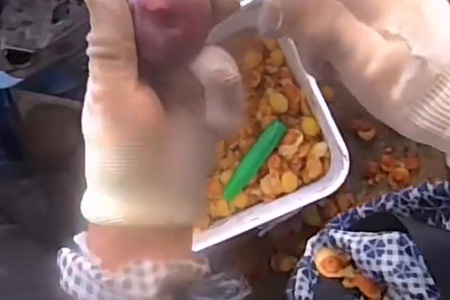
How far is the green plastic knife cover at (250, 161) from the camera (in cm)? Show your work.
Edges: (283, 122), (223, 201)
True size ~ 11.3 cm
Apparent size = sqrt((283 - 223)**2 + (201 - 122)**2) = 99 px
Focal length ~ 550 px
Depth = focal length * true size / apparent size = 550 * 11.3 / 99 = 62.8 cm
